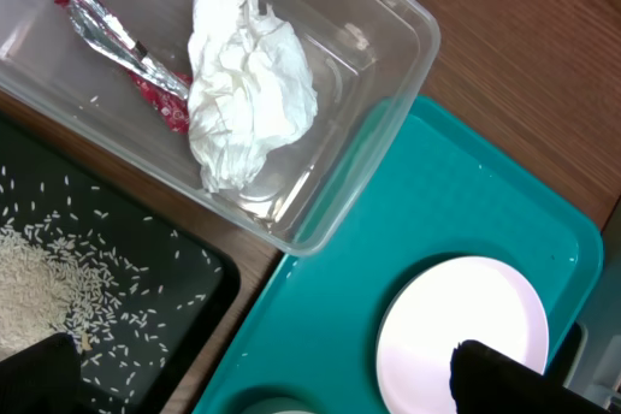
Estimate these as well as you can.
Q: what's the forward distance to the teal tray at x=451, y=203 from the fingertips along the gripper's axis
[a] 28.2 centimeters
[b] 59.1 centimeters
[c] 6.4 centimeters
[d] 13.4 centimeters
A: a
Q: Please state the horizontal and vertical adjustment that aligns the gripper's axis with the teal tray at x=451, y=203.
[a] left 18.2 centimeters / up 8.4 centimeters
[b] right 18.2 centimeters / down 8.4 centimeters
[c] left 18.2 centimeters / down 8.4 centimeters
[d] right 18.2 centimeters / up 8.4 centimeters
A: b
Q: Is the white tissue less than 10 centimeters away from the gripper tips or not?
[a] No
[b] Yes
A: a
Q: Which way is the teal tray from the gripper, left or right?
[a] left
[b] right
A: b
